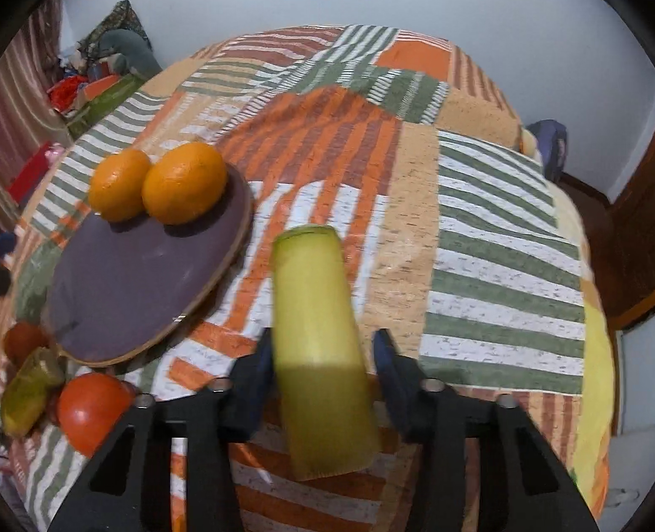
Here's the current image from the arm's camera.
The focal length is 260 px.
**How far back from the lens is the surface at (374, 140)?
A. 5 inches B. 18 inches C. 12 inches D. 8 inches**
D

**How far back from the lens is the surface at (473, 200)?
A. 6 inches B. 4 inches**
A

**How far back from the lens is the surface at (533, 273)?
A. 14 inches B. 23 inches C. 8 inches D. 5 inches**
D

**How far back from the lens is the surface at (511, 339)?
A. 4 inches B. 3 inches C. 7 inches D. 12 inches**
A

**How far back from the lens is the surface at (409, 113)?
A. 38 inches B. 10 inches C. 5 inches D. 20 inches**
B

**How far back from the lens is the surface at (535, 333)?
A. 4 inches B. 9 inches**
A

